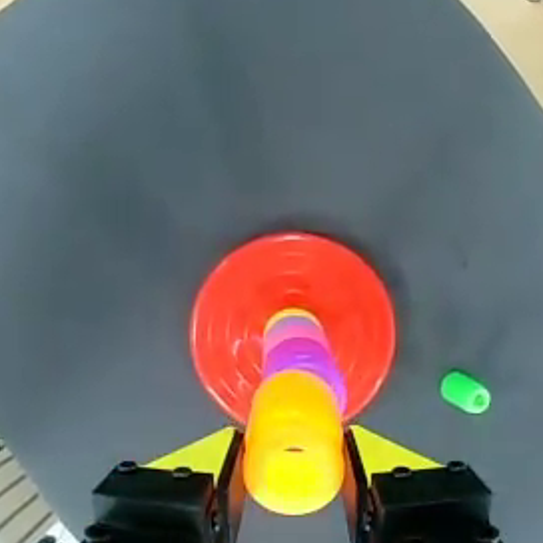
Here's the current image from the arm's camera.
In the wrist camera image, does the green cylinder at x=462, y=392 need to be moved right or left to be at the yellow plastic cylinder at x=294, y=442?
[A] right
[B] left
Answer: B
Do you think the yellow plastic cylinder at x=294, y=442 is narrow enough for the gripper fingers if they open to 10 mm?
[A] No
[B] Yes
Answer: A
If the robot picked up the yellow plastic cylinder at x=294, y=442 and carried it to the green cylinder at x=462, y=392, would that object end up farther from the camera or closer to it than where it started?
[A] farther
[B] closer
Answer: A
